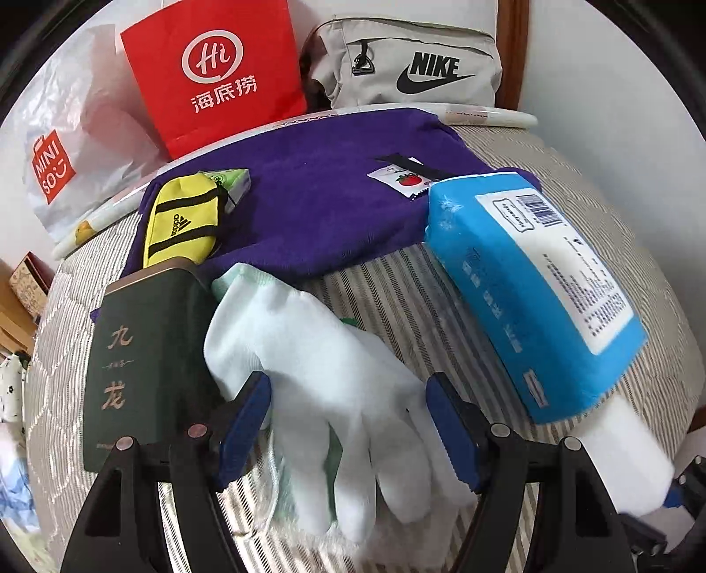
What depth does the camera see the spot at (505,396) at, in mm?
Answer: Seen from the camera, the spot at (505,396) lies at a depth of 137 millimetres.
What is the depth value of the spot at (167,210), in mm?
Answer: Looking through the camera, the spot at (167,210) is about 179 millimetres away.
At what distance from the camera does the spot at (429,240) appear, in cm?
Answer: In camera coordinates, the spot at (429,240) has a depth of 18.7 centimetres.
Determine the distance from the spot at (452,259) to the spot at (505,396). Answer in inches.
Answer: The real-world distance between the spot at (452,259) and the spot at (505,396) is approximately 3.7 inches.
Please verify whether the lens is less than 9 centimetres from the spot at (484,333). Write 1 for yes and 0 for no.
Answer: 0
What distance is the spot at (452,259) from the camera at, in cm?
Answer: In camera coordinates, the spot at (452,259) has a depth of 16.7 centimetres.
